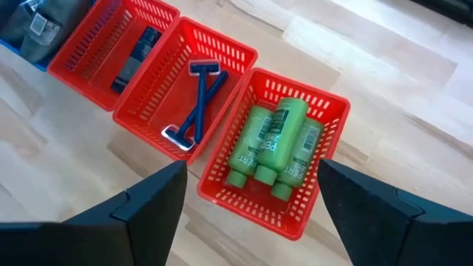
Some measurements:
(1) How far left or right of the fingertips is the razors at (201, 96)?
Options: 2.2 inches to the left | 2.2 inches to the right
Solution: 2.2 inches to the left
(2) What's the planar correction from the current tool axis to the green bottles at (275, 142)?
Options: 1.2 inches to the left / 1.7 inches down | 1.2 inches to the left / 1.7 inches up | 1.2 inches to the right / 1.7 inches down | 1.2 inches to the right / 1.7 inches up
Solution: 1.2 inches to the right / 1.7 inches down
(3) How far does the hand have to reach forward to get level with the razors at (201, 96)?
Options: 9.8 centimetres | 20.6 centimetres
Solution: 20.6 centimetres
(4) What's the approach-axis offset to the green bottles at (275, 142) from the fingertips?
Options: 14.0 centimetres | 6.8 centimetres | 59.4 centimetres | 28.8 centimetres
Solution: 14.0 centimetres
